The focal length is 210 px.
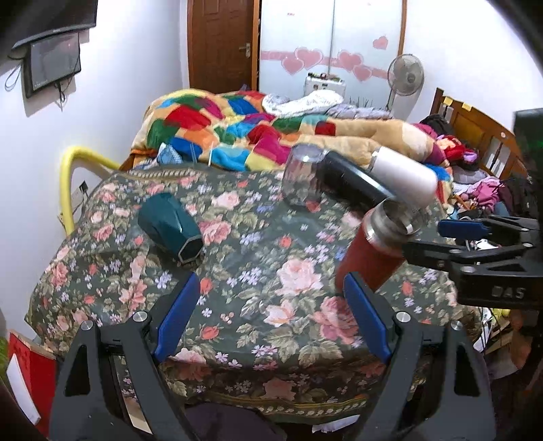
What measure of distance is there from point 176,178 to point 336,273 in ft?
1.645

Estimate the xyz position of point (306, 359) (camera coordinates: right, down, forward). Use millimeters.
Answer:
(38, 155, 190)

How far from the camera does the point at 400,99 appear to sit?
166.9 centimetres

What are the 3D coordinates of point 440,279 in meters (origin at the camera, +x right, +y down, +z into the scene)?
(0.274, 0.098, 0.247)

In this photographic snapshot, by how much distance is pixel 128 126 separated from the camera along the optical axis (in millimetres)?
1318

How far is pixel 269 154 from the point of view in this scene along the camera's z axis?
0.594 m

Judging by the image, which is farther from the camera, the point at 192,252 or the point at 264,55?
the point at 264,55

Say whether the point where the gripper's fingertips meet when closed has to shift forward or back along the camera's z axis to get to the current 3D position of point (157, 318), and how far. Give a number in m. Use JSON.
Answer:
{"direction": "back", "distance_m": 0.059}

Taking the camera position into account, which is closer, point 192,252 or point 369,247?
point 369,247

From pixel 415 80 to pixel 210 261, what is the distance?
82.50 inches

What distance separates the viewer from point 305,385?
0.254m

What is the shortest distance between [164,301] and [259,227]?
0.237 metres

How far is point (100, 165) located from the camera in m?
1.039

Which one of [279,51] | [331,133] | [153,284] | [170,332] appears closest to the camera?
[170,332]

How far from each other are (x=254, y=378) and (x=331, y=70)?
236.8 cm

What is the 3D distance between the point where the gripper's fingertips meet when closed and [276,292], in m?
0.128

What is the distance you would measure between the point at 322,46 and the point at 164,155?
1975 mm

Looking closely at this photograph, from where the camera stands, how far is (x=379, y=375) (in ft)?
0.795

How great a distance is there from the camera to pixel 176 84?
2.052 m

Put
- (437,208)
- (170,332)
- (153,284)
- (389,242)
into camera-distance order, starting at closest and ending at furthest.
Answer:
(170,332)
(389,242)
(153,284)
(437,208)

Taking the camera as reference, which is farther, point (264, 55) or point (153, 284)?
point (264, 55)

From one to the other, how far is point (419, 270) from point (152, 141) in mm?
881

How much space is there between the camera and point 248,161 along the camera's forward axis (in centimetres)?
59.5

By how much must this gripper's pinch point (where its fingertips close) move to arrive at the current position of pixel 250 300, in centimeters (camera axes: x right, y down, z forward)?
(-2.6, 6.4, 10.7)

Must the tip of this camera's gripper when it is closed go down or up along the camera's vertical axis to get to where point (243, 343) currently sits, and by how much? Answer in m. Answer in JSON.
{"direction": "down", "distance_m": 0.103}

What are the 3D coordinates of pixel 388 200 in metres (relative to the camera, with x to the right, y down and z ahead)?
(0.105, -0.017, 0.169)

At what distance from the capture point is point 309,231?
1.024 feet
